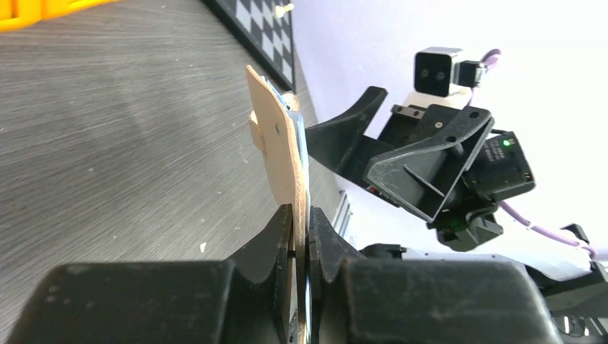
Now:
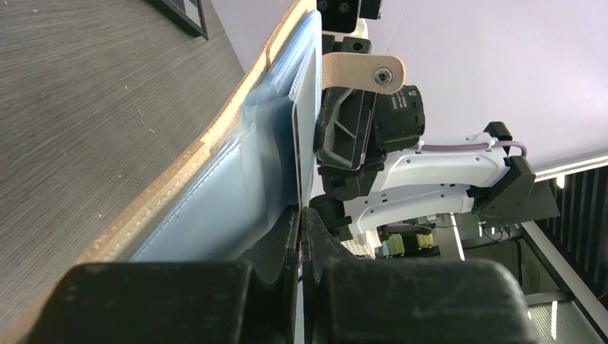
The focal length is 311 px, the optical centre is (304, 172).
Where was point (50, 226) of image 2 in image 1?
[173, 219]
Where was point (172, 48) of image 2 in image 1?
hidden
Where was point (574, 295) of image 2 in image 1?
out of view
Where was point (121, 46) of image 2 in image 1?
[235, 94]
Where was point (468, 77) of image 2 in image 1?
[537, 150]
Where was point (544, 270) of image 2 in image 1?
out of view
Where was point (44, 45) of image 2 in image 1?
[191, 89]
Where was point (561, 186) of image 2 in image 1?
out of view
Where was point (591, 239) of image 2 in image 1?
out of view
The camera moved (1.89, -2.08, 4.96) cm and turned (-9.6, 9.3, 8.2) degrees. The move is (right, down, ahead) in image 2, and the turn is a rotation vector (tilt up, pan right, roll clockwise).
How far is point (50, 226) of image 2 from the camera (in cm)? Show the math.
In image 1: (173, 219)
Lens distortion: small
Without the rotation = (173, 219) rotated by (9.6, -9.3, -8.2) degrees = (117, 192)
Shift in x = 117 - 50 = 67 px
Pixels from centre = 117 - 304 = -187 px
Depth = (focal length × move right - pixels from centre × move ahead) / shift = (311 × 1.89 - (-187) × 4.96) / 67 = (587.79 - (-927.52)) / 67 = 1515.31 / 67 = 22.6 cm
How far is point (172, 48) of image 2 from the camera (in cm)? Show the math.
In image 1: hidden, so can't triangulate
Depth ≈ 43.4 cm
